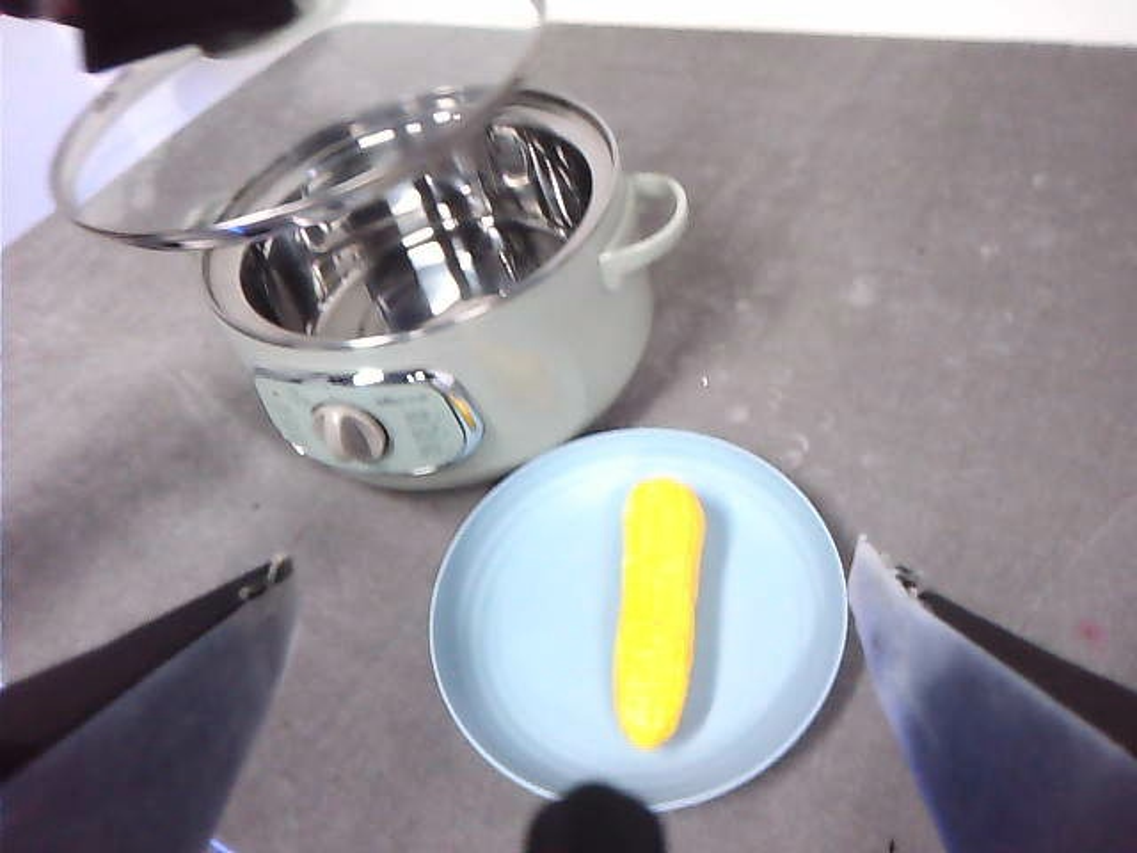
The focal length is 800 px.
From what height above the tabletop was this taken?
0.367m
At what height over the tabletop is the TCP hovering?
0.250m
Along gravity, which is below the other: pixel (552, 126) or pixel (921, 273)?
Pixel (921, 273)
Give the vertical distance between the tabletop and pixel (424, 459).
0.059m
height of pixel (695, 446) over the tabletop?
0.019m
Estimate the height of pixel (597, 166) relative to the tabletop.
0.129m
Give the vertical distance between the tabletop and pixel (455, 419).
0.082m
